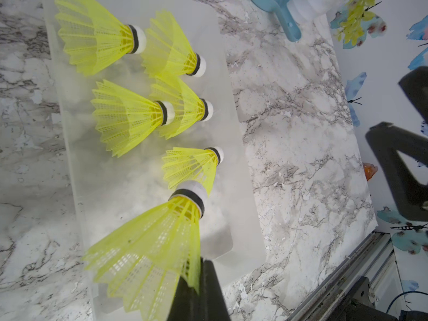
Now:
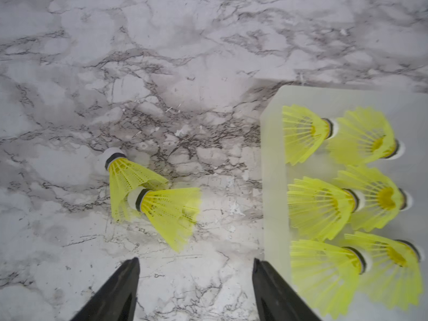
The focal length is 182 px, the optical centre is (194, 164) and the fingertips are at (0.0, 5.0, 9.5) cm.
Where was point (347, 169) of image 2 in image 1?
[156, 82]
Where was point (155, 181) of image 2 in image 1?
out of view
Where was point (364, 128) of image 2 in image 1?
[164, 36]
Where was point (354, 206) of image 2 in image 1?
[163, 119]
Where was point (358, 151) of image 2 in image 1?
[164, 63]
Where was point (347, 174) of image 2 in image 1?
[159, 88]
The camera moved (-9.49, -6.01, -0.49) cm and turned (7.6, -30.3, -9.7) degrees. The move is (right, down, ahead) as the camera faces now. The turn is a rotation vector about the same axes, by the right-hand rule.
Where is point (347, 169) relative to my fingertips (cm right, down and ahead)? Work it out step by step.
Match in image 1: (156, 82)
Lens distortion: small
Without the rotation = (156, 82) rotated by (-7.6, 30.3, 9.7) degrees = (267, 110)
Disparity in x = 267 - 347 = -80 px
Pixels from centre = 267 - 194 = 73 px
Depth = (focal length * move right - pixels from centre * move ahead) / disparity = (182 * (-9.49) - 73 * (-0.49)) / (-80) = (-1727.18 - (-35.77)) / (-80) = -1691.41 / (-80) = 21.1 cm
Right of the camera = (x - centre x) * depth / focal length = (347 - 194) * 21.1 / 182 = 17.7 cm
Down from the camera = (y - centre y) * depth / focal length = (169 - 164) * 21.1 / 182 = 0.6 cm
From the fingertips = (right, down, depth) - fingertips = (17.7, 0.6, 21.1) - (0.0, 5.0, 9.5) = (17.7, -4.4, 11.6) cm
Would the fingertips close on that exact spot? no
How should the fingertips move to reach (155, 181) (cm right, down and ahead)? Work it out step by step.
Match in image 1: out of view, so can't triangulate
Depth by eye ~ 21.3 cm
Right of the camera ~ -4.5 cm
Down from the camera ~ 1.8 cm
From the fingertips = (right, down, depth) - fingertips = (-4.5, 1.8, 21.3) - (0.0, 5.0, 9.5) = (-4.5, -3.2, 11.8) cm
Would the fingertips close on that exact spot? no
